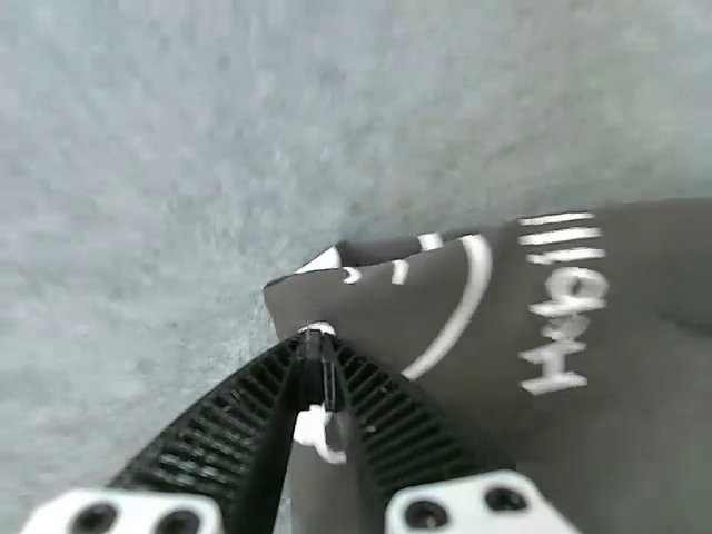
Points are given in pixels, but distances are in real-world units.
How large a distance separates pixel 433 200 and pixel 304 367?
0.297ft

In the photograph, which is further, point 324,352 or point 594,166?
point 594,166

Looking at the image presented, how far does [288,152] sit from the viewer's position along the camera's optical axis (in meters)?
0.175

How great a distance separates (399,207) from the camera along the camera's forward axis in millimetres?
182

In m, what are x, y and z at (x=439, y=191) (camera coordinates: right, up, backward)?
(0.031, 0.029, -0.185)

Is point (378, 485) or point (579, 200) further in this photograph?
point (579, 200)

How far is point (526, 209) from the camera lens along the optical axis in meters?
0.193

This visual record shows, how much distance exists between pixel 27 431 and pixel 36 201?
0.076 metres

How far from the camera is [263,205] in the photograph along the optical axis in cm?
17.5

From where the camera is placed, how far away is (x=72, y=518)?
2.76 inches

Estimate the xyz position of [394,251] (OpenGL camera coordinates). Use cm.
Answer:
(1.4, 0.6, -17.5)

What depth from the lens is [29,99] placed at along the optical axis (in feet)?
0.545

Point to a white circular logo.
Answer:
(467, 288)

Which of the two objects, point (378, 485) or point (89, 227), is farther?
point (89, 227)

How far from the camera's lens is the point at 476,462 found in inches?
3.37

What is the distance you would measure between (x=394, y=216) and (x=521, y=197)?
5.1 cm

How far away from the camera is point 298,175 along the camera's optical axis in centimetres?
17.6
